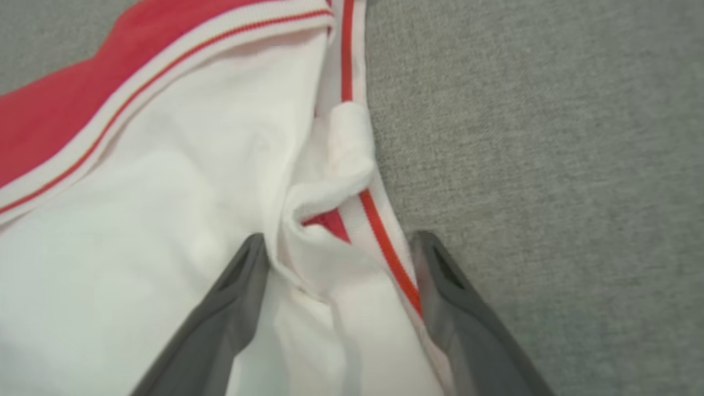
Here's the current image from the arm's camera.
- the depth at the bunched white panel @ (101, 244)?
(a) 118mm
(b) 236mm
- a
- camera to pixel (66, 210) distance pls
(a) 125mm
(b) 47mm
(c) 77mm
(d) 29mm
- a
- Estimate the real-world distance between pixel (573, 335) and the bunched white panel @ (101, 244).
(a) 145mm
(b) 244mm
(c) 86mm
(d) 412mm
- a
